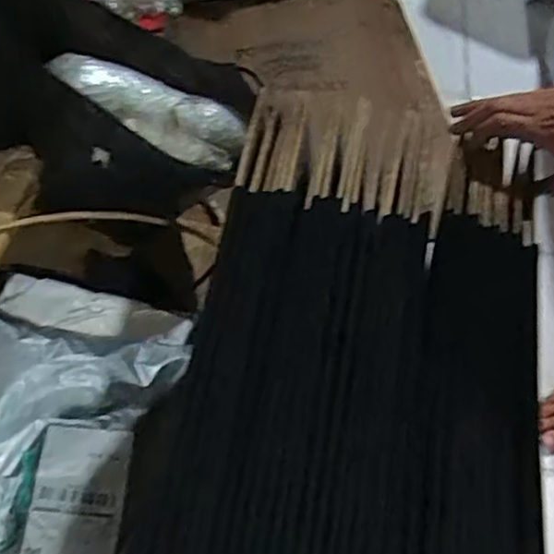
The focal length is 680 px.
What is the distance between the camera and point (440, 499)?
506 mm

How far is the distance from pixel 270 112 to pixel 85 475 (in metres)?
0.484

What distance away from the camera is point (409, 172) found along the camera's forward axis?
624mm

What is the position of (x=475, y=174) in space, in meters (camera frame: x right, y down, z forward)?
(0.192, -0.099, 0.638)

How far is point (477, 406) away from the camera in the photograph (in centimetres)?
53.3

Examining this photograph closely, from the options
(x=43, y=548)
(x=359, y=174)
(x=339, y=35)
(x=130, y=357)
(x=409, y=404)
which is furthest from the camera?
(x=339, y=35)

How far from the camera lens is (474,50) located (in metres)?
1.602

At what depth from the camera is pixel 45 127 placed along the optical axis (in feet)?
2.855

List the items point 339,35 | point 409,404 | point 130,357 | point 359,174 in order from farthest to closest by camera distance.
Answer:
point 339,35 → point 130,357 → point 359,174 → point 409,404

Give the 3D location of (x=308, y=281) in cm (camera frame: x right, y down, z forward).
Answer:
(2.8, 0.1, 58.5)

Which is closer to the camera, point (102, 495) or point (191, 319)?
point (102, 495)

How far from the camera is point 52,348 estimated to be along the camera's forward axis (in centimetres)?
87.3

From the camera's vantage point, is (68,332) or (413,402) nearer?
(413,402)

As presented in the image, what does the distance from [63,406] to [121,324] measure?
142 millimetres

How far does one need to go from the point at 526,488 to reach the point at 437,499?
0.068 meters

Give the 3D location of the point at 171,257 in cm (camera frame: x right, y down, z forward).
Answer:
(-16.4, -3.6, 109.7)

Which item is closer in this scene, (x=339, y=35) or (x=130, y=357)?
(x=130, y=357)

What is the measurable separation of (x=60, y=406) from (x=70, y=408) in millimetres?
12

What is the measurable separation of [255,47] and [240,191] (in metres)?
1.061

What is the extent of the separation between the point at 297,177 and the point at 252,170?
42mm

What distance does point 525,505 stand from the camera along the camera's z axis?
50.9cm

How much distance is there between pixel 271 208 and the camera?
607 millimetres

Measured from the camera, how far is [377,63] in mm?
1597
